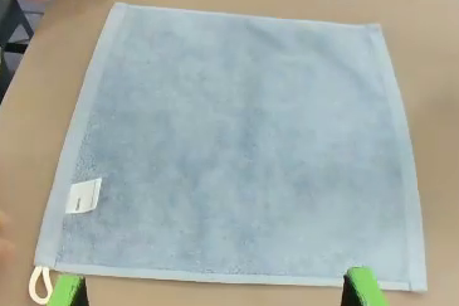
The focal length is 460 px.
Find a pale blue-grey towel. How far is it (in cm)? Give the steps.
Location: (243, 137)
Opposite edges: (67, 136), (412, 159)
Apparent size = √((412 - 67)² + (159 - 136)²) = 346 px
Real size ≈ 35.1 cm
Distance = focal length × real size / apparent size = 460 × 35.1 / 346 = 46.7 cm
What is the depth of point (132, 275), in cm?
36.3
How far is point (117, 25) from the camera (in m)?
0.526
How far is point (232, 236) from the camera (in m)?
0.388
